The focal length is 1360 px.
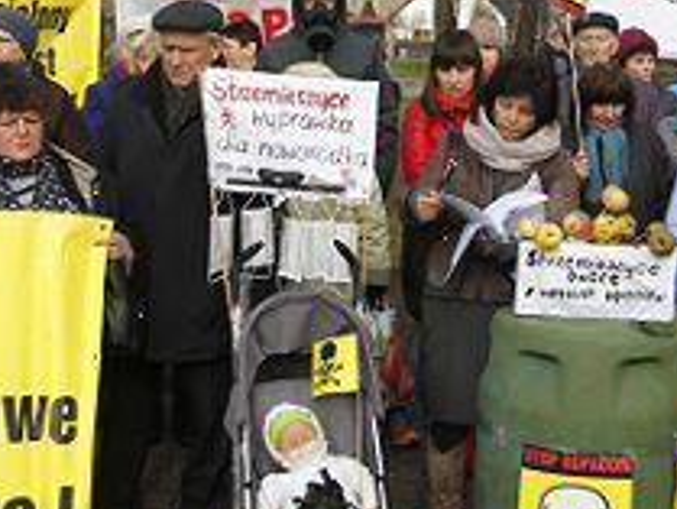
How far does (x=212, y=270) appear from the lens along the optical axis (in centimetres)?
498

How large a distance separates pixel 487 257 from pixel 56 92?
164 centimetres

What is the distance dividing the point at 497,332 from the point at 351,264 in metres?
0.72

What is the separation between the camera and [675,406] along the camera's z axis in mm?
4108

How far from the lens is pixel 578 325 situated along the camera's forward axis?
4.18 metres

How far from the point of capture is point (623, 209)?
4715 mm

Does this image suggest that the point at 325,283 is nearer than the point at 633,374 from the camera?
No

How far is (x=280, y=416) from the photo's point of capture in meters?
4.35

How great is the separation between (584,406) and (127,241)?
1.79 metres

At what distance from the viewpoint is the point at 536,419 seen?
4099 mm

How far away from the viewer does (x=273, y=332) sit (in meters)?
4.47

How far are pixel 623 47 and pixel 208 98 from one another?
3255 millimetres

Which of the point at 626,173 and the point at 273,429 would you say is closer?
the point at 273,429

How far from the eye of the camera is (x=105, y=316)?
190 inches

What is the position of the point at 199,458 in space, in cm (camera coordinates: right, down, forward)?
(-53, 79, 533)

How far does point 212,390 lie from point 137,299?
45 centimetres

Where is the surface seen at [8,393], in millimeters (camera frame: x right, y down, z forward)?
(-1026, 435, 4351)

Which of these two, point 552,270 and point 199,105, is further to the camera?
point 199,105

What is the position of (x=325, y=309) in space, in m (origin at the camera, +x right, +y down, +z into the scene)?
(-0.04, 0.18, 4.53)

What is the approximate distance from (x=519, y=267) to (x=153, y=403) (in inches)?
69.8

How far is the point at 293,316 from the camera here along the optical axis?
449 cm
